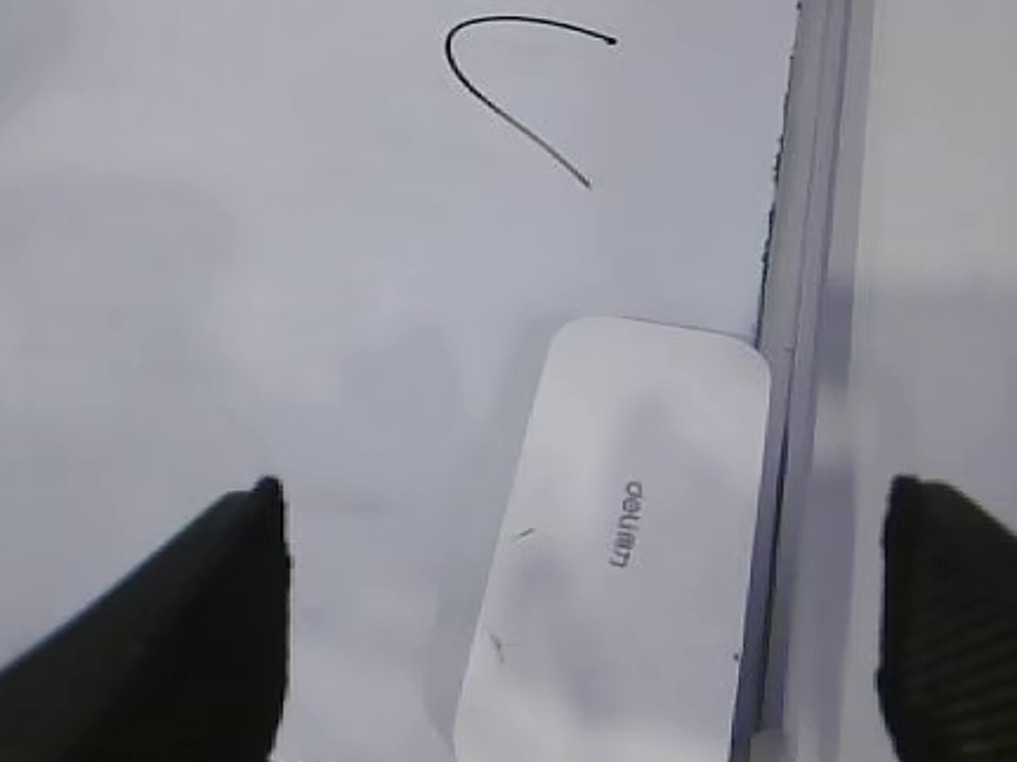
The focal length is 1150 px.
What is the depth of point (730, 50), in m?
0.424
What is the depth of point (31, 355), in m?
0.347
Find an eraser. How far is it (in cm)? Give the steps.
Pixel: (617, 576)
Endpoints: (495, 544), (755, 603)
Apparent size = √((755 − 495)² + (603 − 544)²) = 267 px
Actual size ≈ 6.3 cm
Depth = focal length × actual size ÷ apparent size = 1150 × 6.3 ÷ 267 = 27.1 cm
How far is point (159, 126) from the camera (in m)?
0.402
